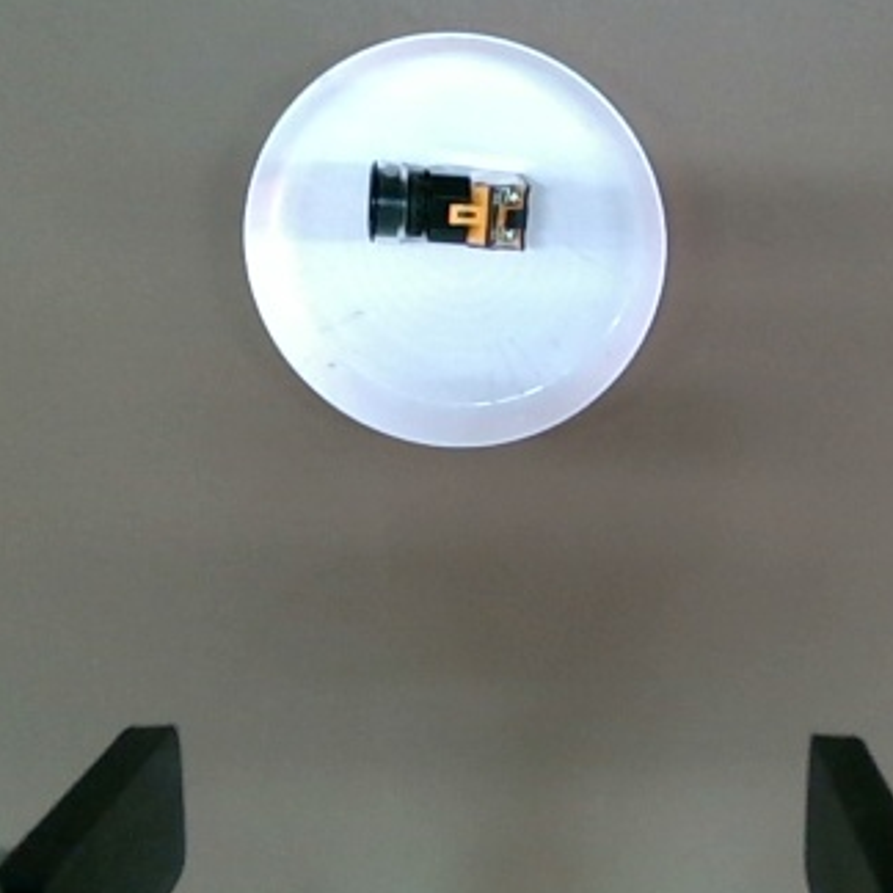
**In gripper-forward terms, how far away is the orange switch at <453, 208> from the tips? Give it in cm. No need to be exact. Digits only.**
29

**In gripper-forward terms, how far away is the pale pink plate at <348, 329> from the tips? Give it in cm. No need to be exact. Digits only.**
34

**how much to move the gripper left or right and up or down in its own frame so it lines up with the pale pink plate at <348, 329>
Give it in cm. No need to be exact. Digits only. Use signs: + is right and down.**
[-9, -4]

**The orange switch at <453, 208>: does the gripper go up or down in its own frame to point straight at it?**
up

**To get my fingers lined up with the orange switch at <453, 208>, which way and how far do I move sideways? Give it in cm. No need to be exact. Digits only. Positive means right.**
-4

